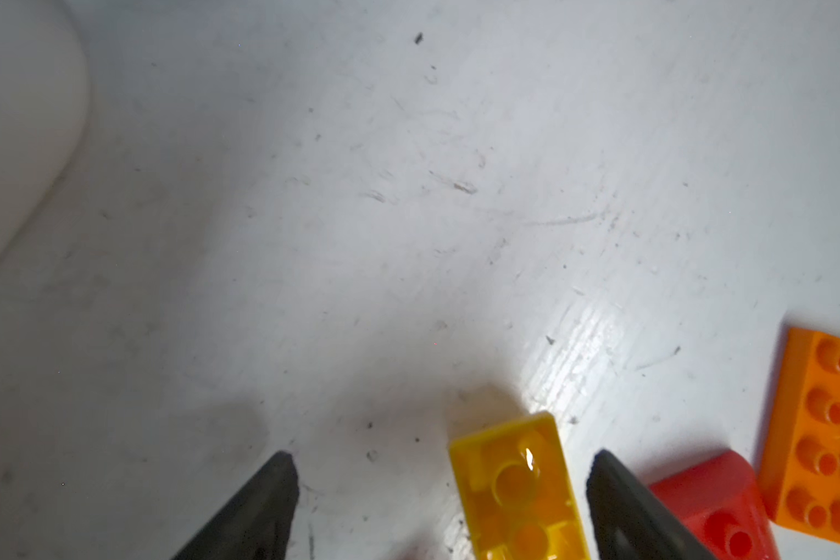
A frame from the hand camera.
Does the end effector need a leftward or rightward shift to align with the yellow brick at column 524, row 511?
Right, as far as I can tell.
